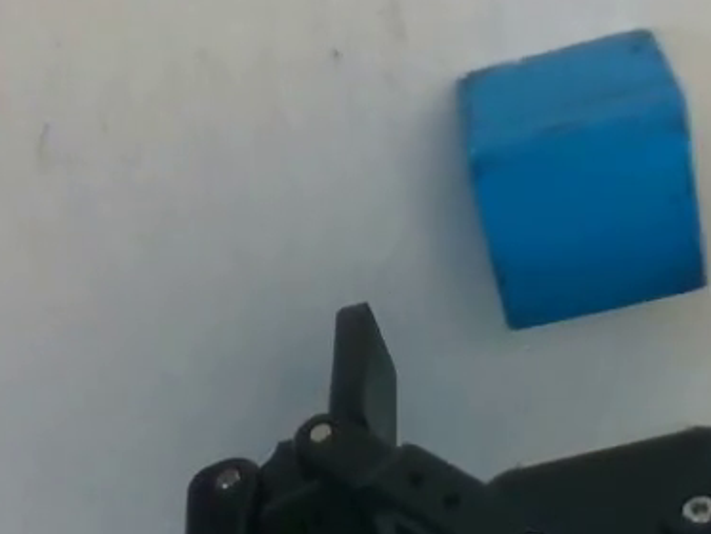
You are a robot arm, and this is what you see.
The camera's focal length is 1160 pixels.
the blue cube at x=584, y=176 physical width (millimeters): 49
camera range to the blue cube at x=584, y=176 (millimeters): 261
